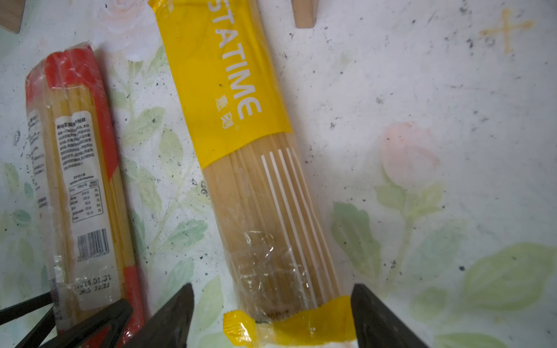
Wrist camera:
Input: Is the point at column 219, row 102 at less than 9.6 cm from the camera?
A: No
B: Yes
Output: A
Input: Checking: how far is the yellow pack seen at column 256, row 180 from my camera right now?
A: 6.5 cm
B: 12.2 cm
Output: B
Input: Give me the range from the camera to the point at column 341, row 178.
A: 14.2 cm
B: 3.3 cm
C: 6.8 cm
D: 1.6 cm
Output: A
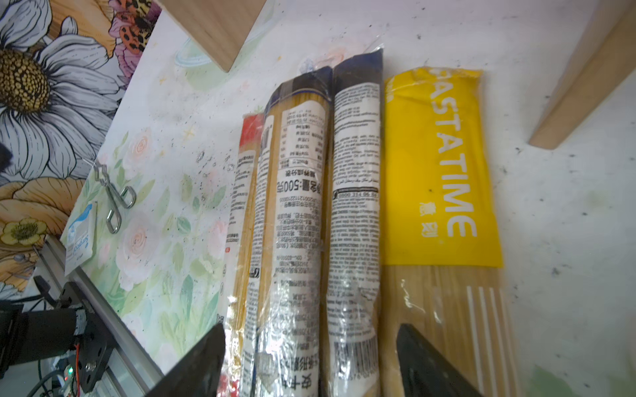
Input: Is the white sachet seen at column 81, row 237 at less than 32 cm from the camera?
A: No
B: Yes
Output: A
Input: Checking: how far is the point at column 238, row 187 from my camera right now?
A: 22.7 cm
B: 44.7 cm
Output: A
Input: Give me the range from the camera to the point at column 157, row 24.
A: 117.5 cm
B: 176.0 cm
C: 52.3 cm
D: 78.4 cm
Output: C
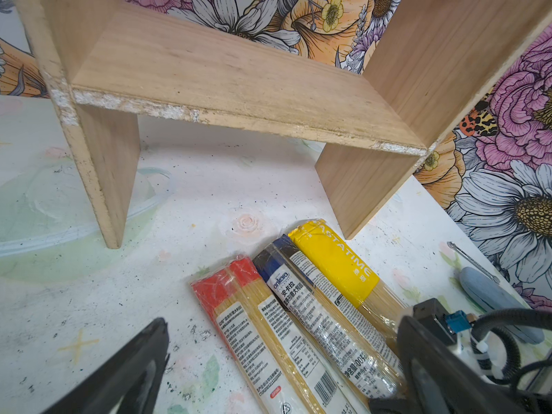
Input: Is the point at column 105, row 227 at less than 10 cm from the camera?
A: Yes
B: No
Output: B
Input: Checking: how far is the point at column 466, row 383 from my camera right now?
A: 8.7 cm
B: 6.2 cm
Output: B
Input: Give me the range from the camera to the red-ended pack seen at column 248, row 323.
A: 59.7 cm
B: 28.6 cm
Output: B
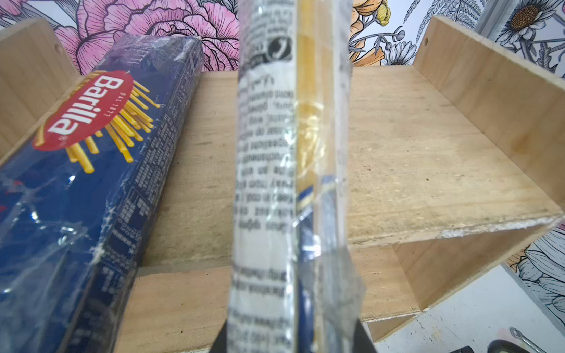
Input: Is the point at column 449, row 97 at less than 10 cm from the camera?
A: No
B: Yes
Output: A
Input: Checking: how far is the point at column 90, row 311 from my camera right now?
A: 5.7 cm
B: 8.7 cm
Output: B
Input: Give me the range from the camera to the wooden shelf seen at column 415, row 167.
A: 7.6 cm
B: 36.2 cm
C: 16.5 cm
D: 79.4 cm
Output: C
